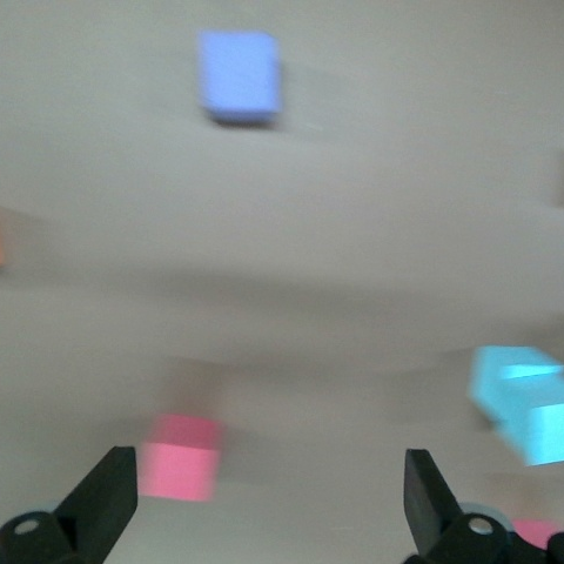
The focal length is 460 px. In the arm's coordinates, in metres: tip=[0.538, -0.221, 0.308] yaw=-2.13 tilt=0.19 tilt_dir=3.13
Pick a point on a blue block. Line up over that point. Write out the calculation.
Blue block: at (546, 416)
Going straight down, the gripper lands at: (259, 270)
Error right in the picture ~ 0.253 m
Error up in the picture ~ -0.120 m
Picture right, in the arm's axes = (cos(yaw), sin(yaw)) = (cos(-2.13), sin(-2.13)) = (-0.531, -0.848)
Picture up, in the arm's axes = (-sin(yaw), cos(yaw)) = (0.848, -0.531)
Move = error right * picture right + error up * picture up = 0.253 * (-0.531, -0.848) + (-0.120) * (0.848, -0.531) = (-0.236, -0.151) m
New position = tip + move = (0.538, -0.221) + (-0.236, -0.151) = (0.302, -0.372) m
Length of the move = sqrt((-0.236)**2 + (-0.151)**2) = 0.280 m
Lined up before moving (within 0.02 m)? 0.280 >= 0.02, so no
